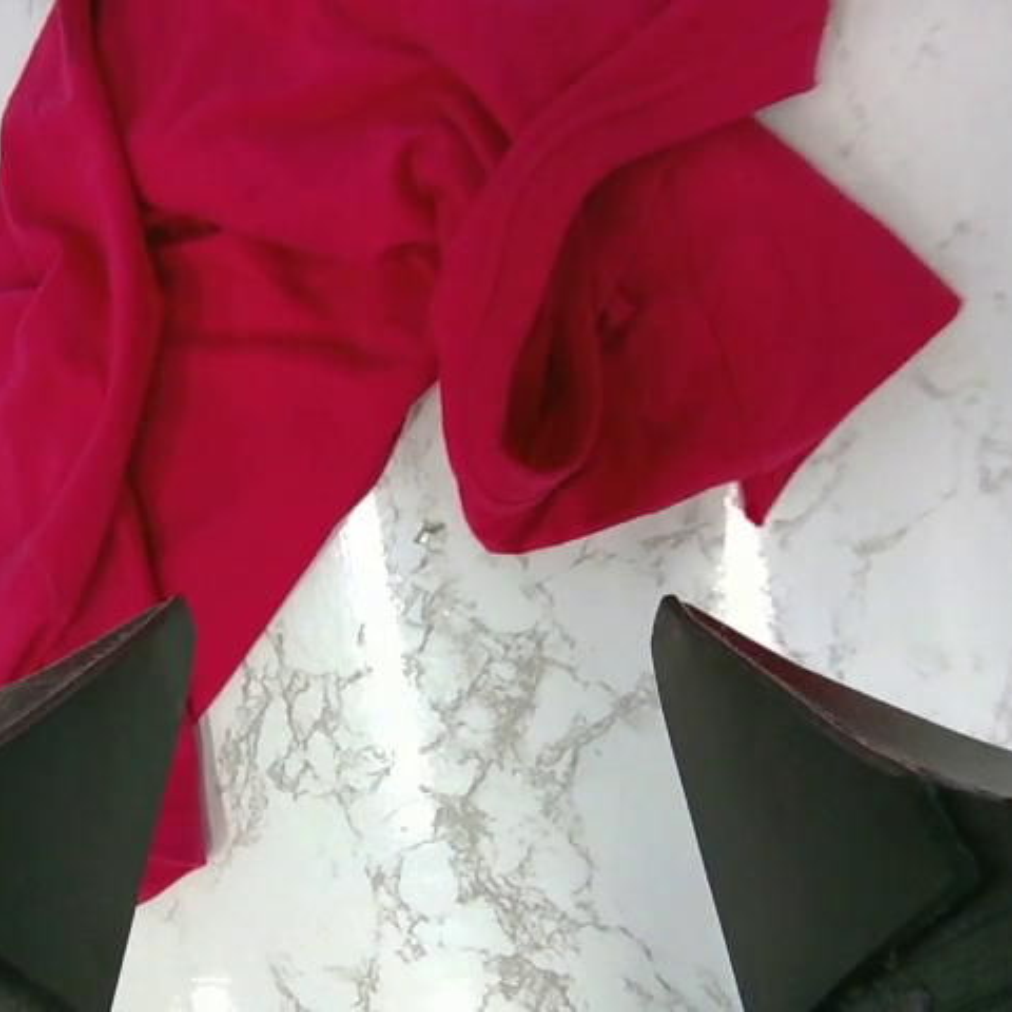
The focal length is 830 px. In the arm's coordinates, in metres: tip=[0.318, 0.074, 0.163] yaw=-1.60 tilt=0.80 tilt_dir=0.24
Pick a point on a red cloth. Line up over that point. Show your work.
Red cloth: pixel (277, 216)
Where the gripper would land: (523, 535)
Offset right in the picture ≈ -0.077 m
Offset up in the picture ≈ 0.103 m
Picture right, in the arm's axes = (cos(yaw), sin(yaw)) = (cos(-1.60), sin(-1.60)) = (-0.029, -1.000)
Picture up, in the arm's axes = (-sin(yaw), cos(yaw)) = (1.000, -0.029)
Move = offset right · picture right + offset up · picture up = -0.077 · (-0.029, -1.000) + 0.103 · (1.000, -0.029) = (0.105, 0.074) m
New position = tip + move = (0.318, 0.074) + (0.105, 0.074) = (0.423, 0.148) m
Distance to move = √(0.105² + 0.074²) = 0.128 m
Lined up before moving (within 0.02 m)? 0.128 ≥ 0.02, so no
